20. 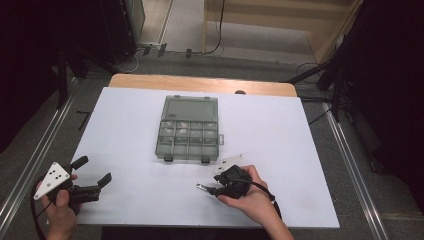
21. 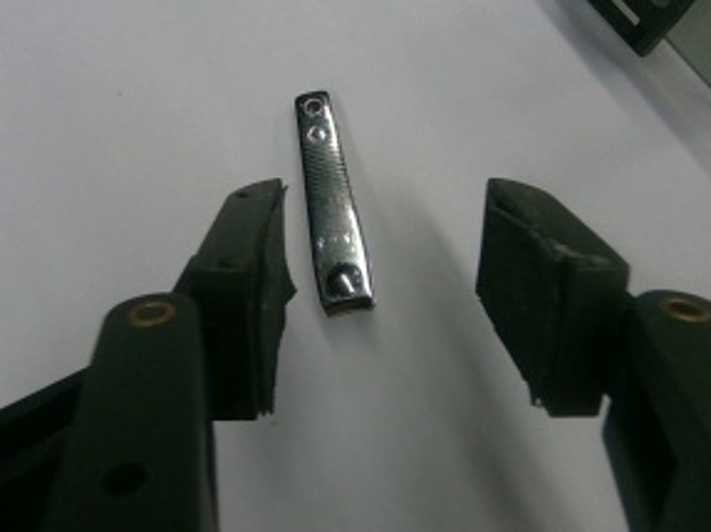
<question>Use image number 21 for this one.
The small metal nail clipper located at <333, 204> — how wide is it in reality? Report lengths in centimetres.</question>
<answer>around 1.1 cm</answer>
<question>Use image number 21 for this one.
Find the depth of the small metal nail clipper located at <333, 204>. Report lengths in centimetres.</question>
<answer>around 12.8 cm</answer>
